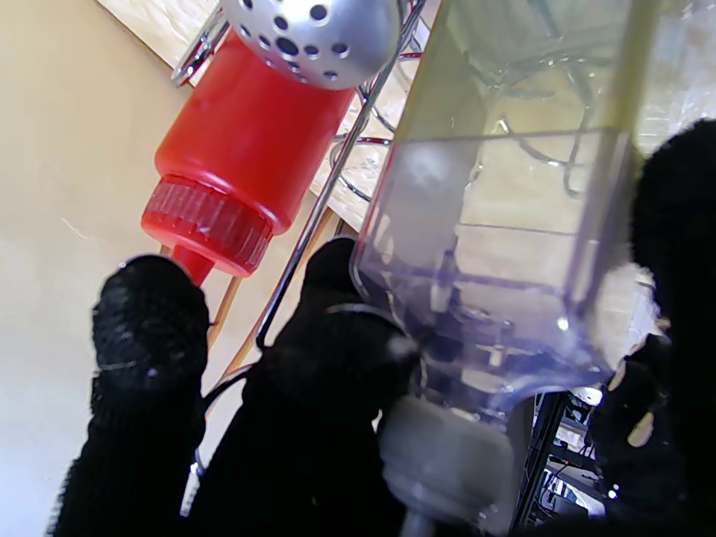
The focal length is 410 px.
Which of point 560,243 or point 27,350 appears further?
point 27,350

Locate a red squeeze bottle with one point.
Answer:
(249, 165)

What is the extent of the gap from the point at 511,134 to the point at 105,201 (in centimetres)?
29.0

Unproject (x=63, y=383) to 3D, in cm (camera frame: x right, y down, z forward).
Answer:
(-21.2, 8.3, 27.7)

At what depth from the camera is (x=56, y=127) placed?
25.4 centimetres

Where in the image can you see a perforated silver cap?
[317, 30]

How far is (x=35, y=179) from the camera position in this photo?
24.8 centimetres

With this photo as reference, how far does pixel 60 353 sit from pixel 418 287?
0.29m

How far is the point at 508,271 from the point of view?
0.273 feet

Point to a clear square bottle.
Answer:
[503,224]

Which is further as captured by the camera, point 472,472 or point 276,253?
point 276,253

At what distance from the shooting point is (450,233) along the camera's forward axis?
0.296 ft

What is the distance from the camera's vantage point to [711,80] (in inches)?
6.28

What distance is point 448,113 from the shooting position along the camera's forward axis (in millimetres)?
99

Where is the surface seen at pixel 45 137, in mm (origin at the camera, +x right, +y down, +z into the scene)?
(-204, -86, 250)

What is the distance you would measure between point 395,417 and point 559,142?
65 mm

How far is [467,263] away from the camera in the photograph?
8.7 centimetres

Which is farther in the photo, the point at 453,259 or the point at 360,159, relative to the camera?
the point at 360,159

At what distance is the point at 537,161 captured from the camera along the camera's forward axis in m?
0.09

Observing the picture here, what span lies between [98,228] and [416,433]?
11.59 inches
